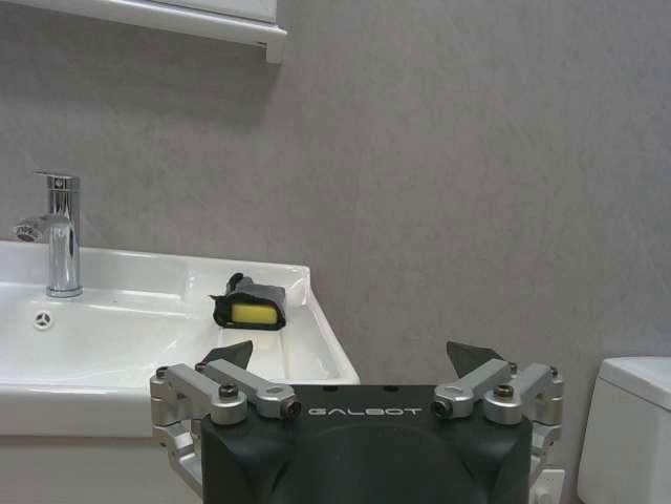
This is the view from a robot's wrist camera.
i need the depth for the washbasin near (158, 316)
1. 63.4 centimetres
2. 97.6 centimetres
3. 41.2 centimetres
1.
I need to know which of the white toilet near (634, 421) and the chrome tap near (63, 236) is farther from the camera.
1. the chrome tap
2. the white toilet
2.
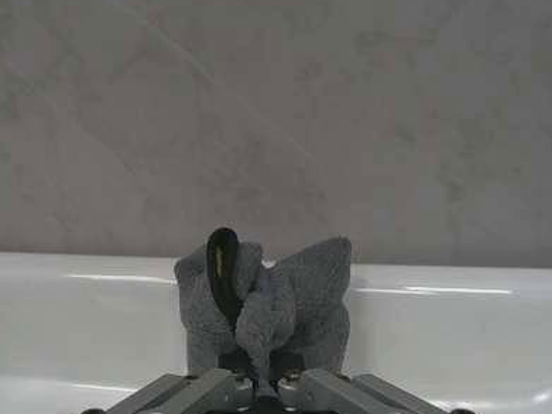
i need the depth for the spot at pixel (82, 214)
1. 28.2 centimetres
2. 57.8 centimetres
1.
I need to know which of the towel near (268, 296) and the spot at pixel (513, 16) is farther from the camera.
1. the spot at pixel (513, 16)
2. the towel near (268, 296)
1.
